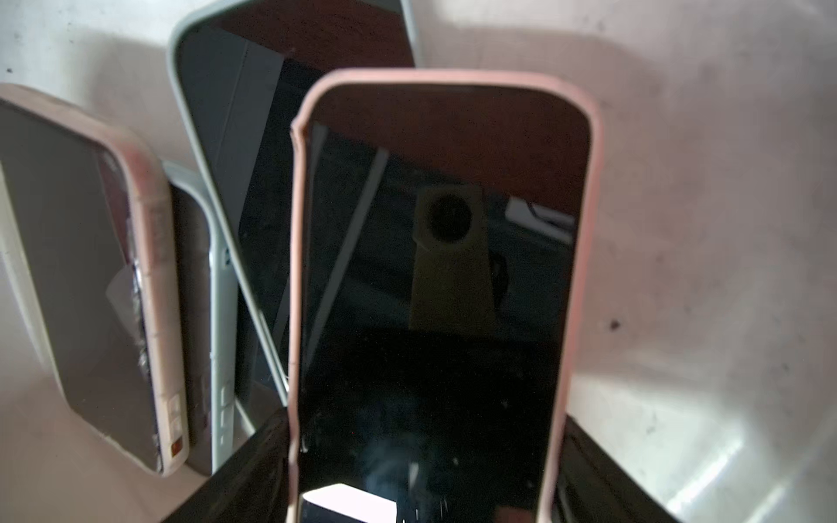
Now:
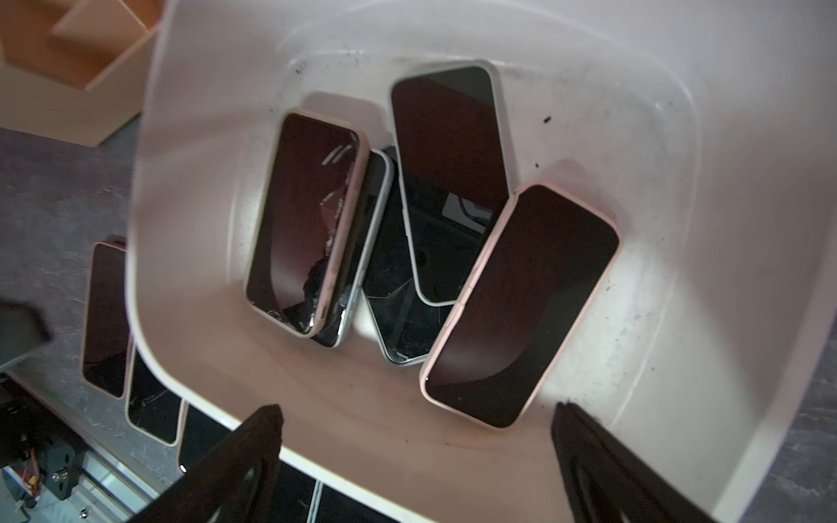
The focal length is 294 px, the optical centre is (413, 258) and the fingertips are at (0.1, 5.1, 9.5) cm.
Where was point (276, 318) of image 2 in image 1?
[118, 445]
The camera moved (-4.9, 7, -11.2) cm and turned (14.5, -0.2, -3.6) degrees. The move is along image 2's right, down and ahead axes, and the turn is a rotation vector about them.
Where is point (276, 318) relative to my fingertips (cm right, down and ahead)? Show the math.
In image 1: (118, 445)
Lens distortion: small
Without the rotation = (118, 445) rotated by (-14.5, 0.2, 3.6) degrees = (38, 546)
Shift in x = 38 - 276 = -238 px
Pixels from centre = 38 - 413 = -375 px
Depth = (focal length * move right - pixels from centre * move ahead) / shift = (294 * (-4.9) - (-375) * (-11.2)) / (-238) = (-1440.6 - 4200) / (-238) = -5640.6 / (-238) = 23.7 cm
Right of the camera ~ -11.1 cm
Down from the camera ~ 4.6 cm
Offset = (right, down, depth) - fingertips = (-11.1, 4.6, 23.7) - (0.1, 5.1, 9.5) = (-11.2, -0.5, 14.2) cm
Between the fingers? no
